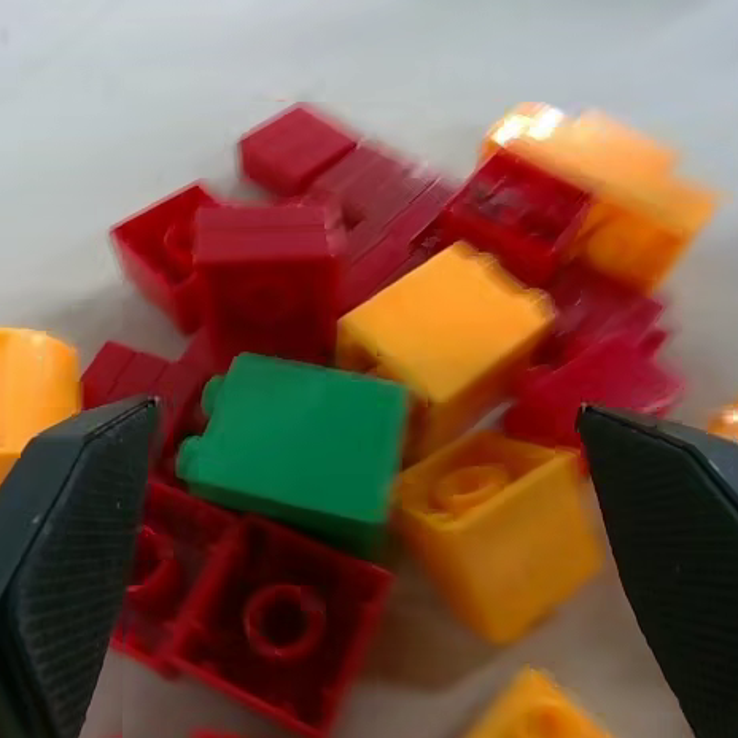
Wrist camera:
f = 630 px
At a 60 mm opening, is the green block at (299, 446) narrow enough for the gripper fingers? Yes.
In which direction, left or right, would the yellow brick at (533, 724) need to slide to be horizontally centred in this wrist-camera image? Left.
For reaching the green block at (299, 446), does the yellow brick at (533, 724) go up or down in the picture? Up.
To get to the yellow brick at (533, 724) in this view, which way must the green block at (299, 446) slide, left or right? Right.
